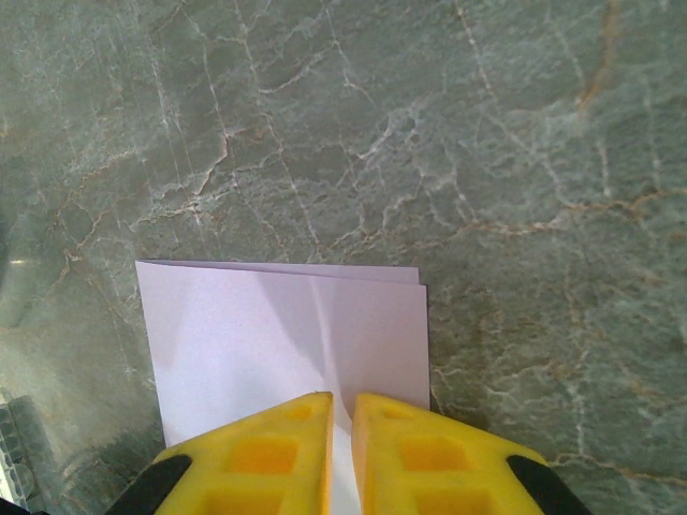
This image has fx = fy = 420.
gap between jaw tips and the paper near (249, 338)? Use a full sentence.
The Euclidean distance from the gripper fingertips to the paper near (249, 338) is 33 mm.

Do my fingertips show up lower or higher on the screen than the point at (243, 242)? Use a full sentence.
In the picture, the fingertips appear lower than the point at (243, 242).

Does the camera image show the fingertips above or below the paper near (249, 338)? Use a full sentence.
The fingertips appear below the paper near (249, 338) in the camera image.

